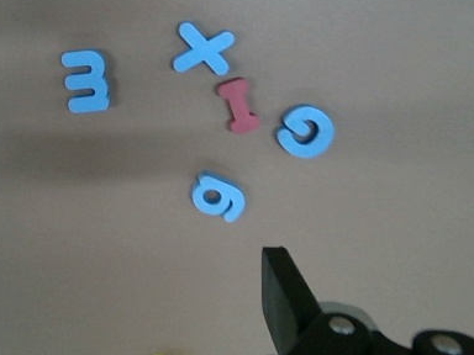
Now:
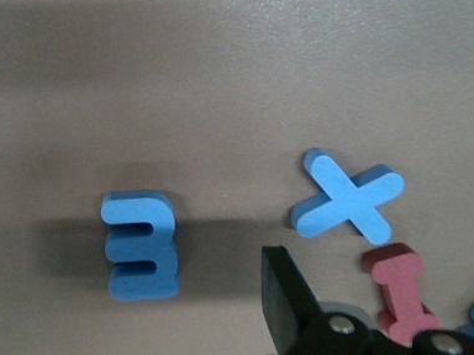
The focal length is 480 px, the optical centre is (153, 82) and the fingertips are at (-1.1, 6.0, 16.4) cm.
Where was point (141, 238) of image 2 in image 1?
[85, 74]
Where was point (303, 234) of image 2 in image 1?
[178, 70]
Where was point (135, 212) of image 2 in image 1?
[81, 59]
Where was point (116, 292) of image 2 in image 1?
[72, 108]
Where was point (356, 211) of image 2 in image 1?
[207, 55]
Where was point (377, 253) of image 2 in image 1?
[223, 82]
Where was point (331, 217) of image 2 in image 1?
[193, 59]
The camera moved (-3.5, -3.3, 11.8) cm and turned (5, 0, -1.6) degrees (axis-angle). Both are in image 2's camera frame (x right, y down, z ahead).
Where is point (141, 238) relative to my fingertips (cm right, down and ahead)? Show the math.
In image 1: (85, 74)
Lens distortion: small
With the camera's turn undone = (85, 74) rotated by (-5, 0, 1.6) degrees = (85, 114)
Shift in y = 114 - 238 = -124 px
Pixels from centre = 114 - 82 = 32 px
Depth = (focal length × move down - pixels from centre × move ahead) / shift = (480 × (-3.3) - 32 × 11.8) / (-124) = (-1584 - 377.6) / (-124) = -1961.6 / (-124) = 15.8 cm
Right of the camera = (x - centre x) × depth / focal length = (141 - 153) × 15.8 / 480 = -0.4 cm
Down from the camera = (y - centre y) × depth / focal length = (238 - 82) × 15.8 / 480 = 5.1 cm
From the fingertips = (right, down, depth) - fingertips = (-0.4, 5.1, 15.8) - (-1.1, 6.0, 16.4) = (0.7, -0.9, -0.6) cm
Would the fingertips close on that exact spot? yes
